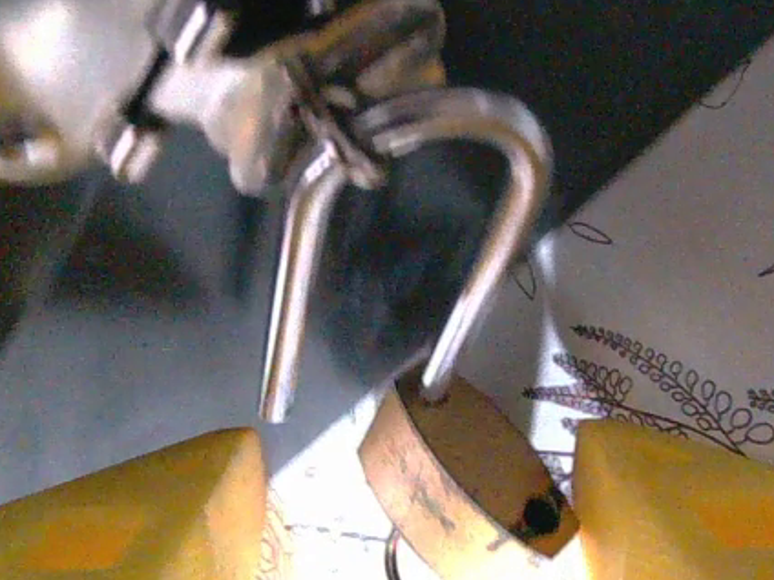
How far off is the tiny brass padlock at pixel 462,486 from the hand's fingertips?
0.8 centimetres.
